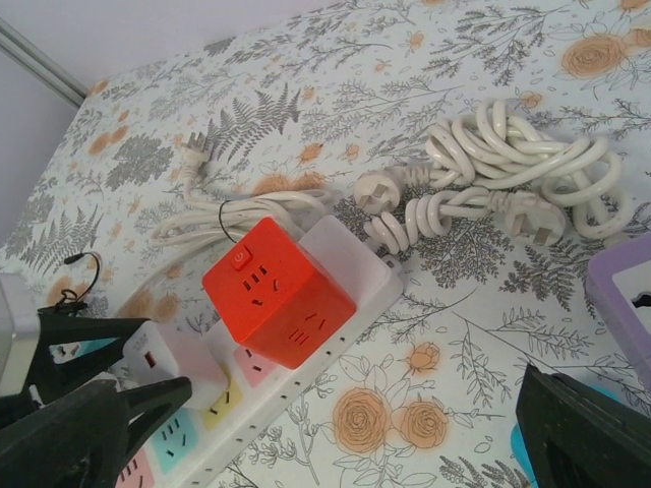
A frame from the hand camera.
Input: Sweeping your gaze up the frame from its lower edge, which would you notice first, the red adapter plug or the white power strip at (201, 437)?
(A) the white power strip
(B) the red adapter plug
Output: A
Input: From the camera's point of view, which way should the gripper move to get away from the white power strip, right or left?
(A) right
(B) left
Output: A
